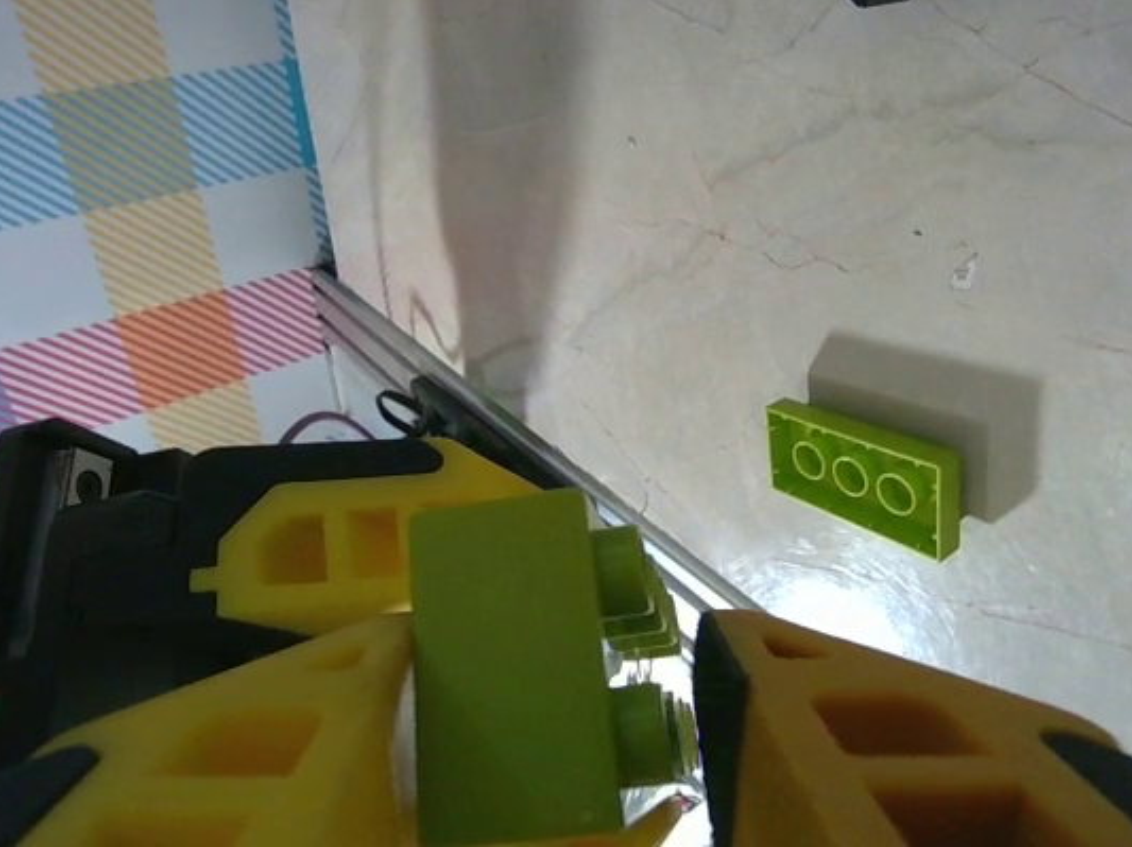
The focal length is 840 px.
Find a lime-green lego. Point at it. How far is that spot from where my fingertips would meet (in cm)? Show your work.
Where the fingertips would meet: pixel (566, 654), depth ≈ 9.3 cm
Lime-green lego: pixel (886, 480), depth ≈ 24.6 cm
Forward = object depth - fingertip depth = 24.6 - 9.3 = 15.3 cm
Right of the fingertips ≈ 9.7 cm
Down from the fingertips ≈ 0.6 cm
Straight-line distance = sqrt(forward^2 + right^2 + down^2) = sqrt(15.3^2 + 9.7^2 + 0.6^2) = 18.1 cm
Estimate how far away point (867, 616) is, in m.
0.286
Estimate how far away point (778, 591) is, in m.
0.323
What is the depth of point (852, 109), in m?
0.230
